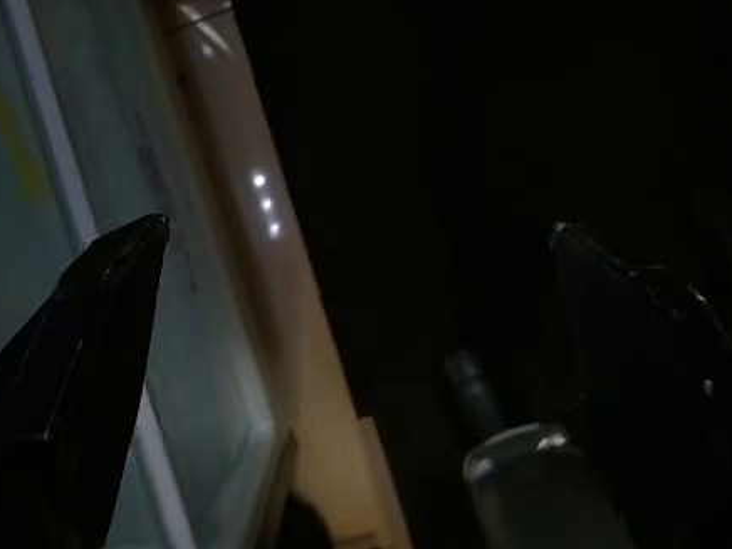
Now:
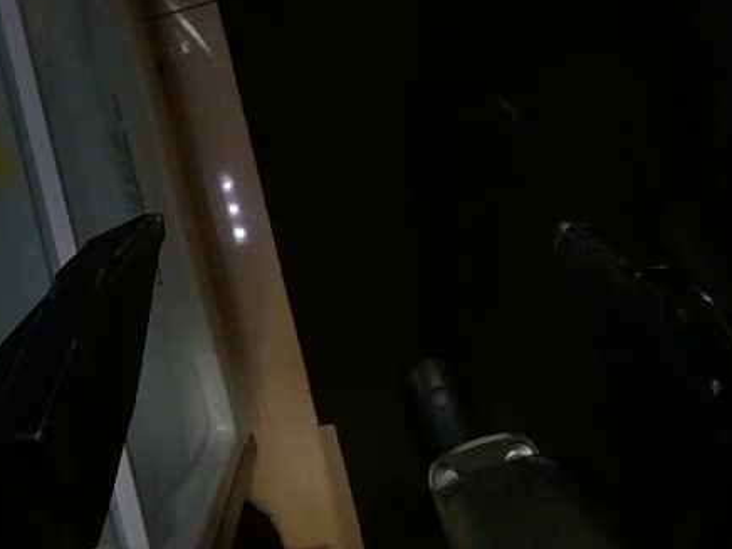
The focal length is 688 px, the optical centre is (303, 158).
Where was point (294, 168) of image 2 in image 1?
[318, 169]
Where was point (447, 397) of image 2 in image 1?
[482, 386]
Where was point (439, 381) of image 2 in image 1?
[473, 371]
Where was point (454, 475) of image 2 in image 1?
[489, 465]
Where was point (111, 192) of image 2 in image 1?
[140, 207]
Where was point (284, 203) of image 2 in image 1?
[310, 204]
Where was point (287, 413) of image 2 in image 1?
[326, 408]
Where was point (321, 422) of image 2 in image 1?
[360, 415]
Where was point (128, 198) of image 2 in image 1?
[157, 212]
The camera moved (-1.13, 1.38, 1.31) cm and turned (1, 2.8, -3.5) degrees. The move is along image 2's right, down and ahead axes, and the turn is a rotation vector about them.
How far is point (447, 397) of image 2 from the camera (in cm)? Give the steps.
Same point in image 1: (482, 386)
Lens distortion: small
Corrected for the turn = (482, 386) rotated by (-1, -2.8, 3.5) degrees = (433, 406)
Shift in x = 433 - 447 = -14 px
Pixels from centre = 433 - 303 = 130 px
Depth = (focal length × move right - pixels from centre × move ahead) / shift = (688 × (-1.13) - 130 × 1.31) / (-14) = (-777.44 - 170.3) / (-14) = -947.74 / (-14) = 67.7 cm
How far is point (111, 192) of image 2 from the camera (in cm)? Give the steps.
Same point in image 1: (140, 207)
Lens distortion: small
Corrected for the turn = (140, 207) rotated by (-1, -2.8, 3.5) degrees = (101, 209)
Shift in y = 209 - 192 = 17 px
Pixels from centre = 209 - 158 = 51 px
Depth = (focal length × move down - pixels from centre × move ahead) / shift = (688 × 1.38 - 51 × 1.31) / 17 = (949.44 - 66.81) / 17 = 882.63 / 17 = 51.9 cm
